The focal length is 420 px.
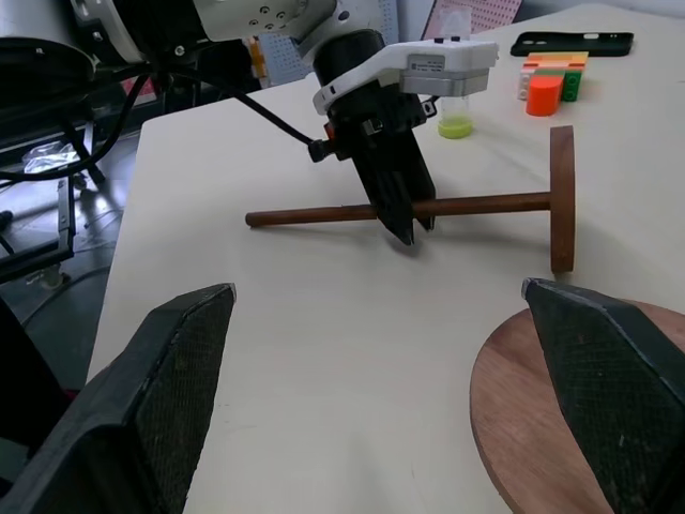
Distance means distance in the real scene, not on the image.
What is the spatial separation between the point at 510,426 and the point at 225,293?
6.41 inches

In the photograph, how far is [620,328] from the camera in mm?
69

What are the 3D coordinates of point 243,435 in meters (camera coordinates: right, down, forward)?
(-0.051, 0.096, 0.226)

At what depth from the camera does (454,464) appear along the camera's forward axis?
19.7 cm

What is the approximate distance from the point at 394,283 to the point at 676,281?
17.2 centimetres

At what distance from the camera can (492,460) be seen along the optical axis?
187mm

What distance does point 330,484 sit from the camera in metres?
0.200

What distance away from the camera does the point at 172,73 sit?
0.277m

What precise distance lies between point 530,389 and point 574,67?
38.9 centimetres

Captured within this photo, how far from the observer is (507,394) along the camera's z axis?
0.207 metres

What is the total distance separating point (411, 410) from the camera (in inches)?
8.67

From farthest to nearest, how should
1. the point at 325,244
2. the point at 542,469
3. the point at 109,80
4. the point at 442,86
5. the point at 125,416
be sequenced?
the point at 325,244, the point at 109,80, the point at 442,86, the point at 542,469, the point at 125,416

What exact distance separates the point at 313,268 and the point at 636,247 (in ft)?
0.726

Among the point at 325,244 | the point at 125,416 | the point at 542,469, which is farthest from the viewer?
the point at 325,244

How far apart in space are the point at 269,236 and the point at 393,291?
0.126 meters

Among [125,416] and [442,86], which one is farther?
[442,86]

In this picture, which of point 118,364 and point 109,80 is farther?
point 109,80

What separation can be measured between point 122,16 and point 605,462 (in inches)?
11.63

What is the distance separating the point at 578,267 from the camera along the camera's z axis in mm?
274

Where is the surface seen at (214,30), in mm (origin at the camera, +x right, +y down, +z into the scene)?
(-76, -141, 260)

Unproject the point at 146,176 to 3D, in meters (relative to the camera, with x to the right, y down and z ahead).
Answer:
(-0.224, -0.095, 0.491)

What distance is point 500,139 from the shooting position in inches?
16.55

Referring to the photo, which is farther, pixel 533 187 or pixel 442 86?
pixel 533 187
